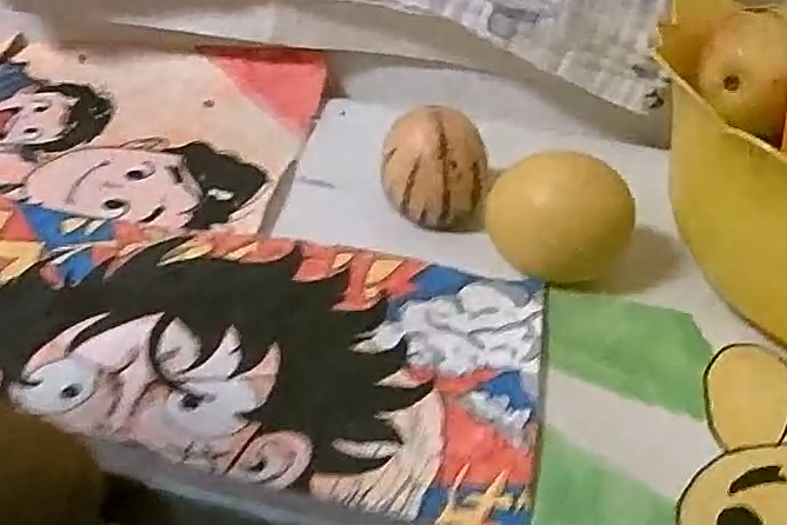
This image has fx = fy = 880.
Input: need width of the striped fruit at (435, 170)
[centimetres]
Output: 4.7
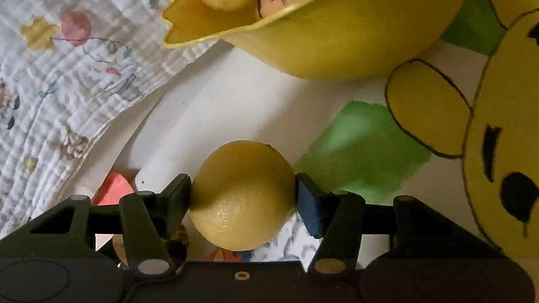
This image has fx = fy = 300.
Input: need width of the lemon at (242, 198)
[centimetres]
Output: 4.5
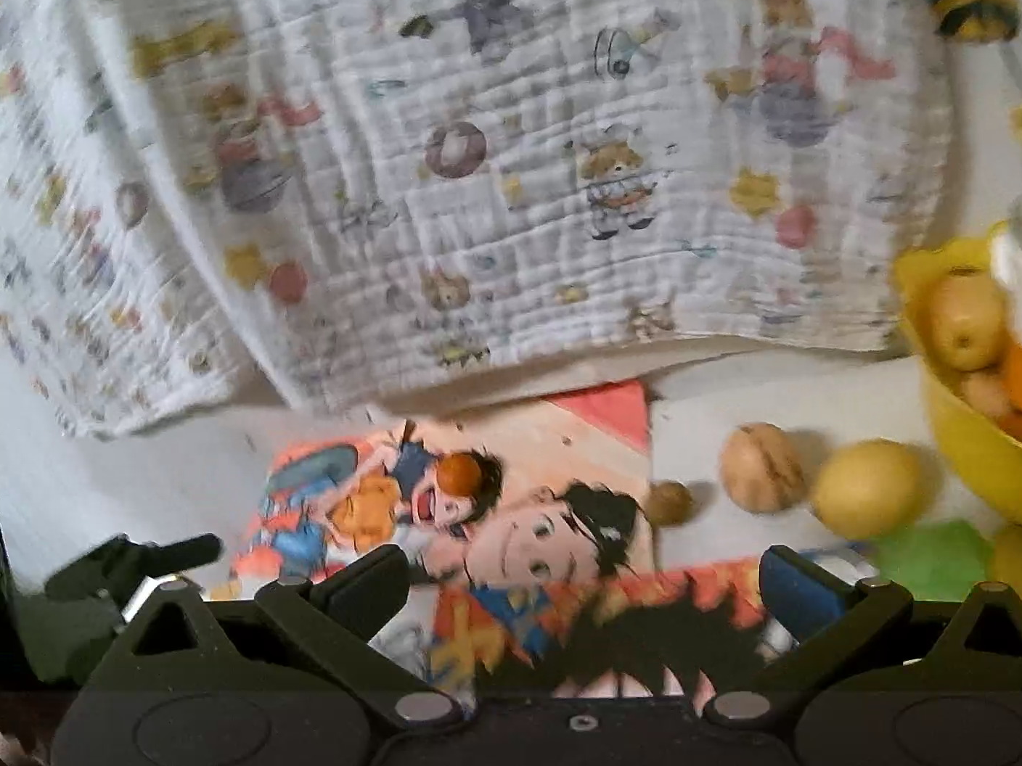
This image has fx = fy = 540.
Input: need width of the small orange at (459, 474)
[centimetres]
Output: 3.4
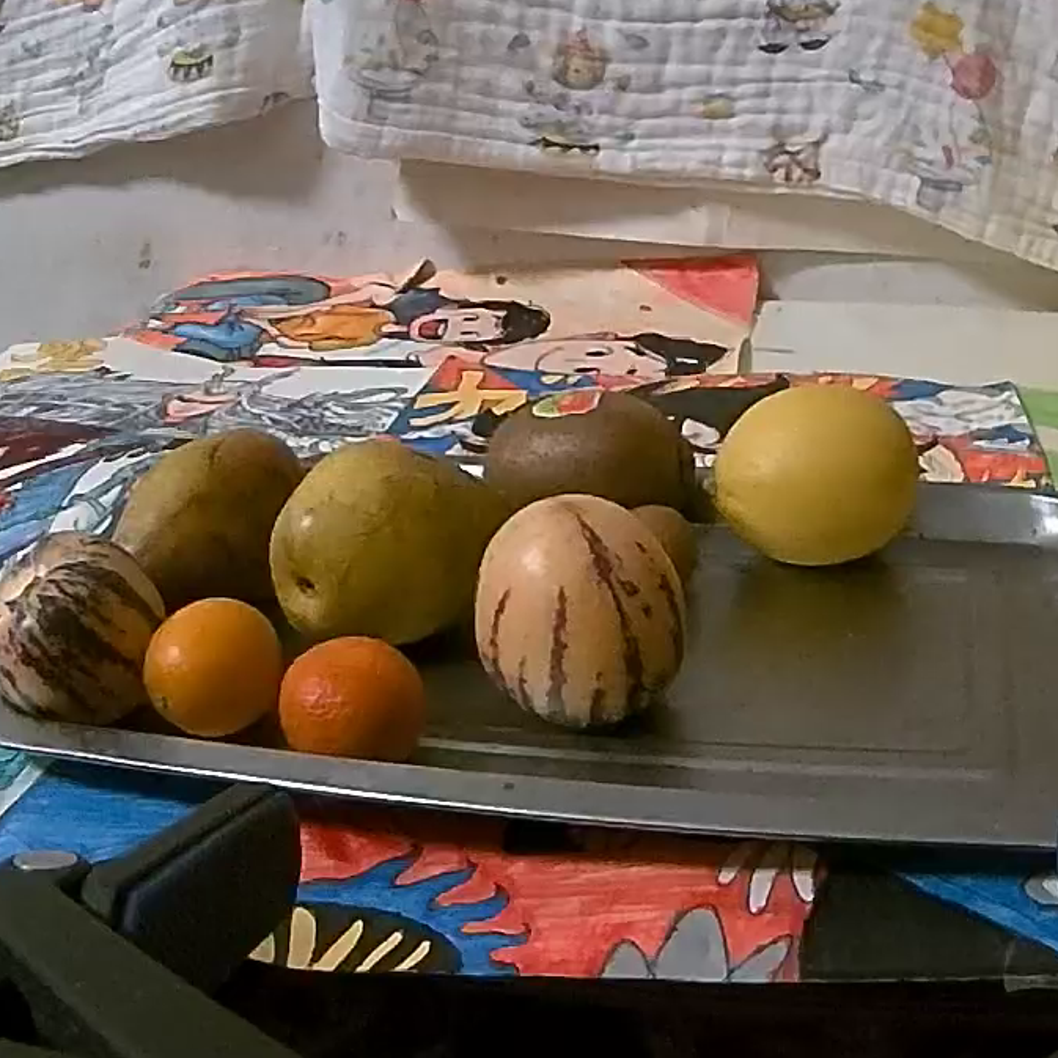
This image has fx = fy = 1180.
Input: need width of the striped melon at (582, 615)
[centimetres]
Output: 4.8
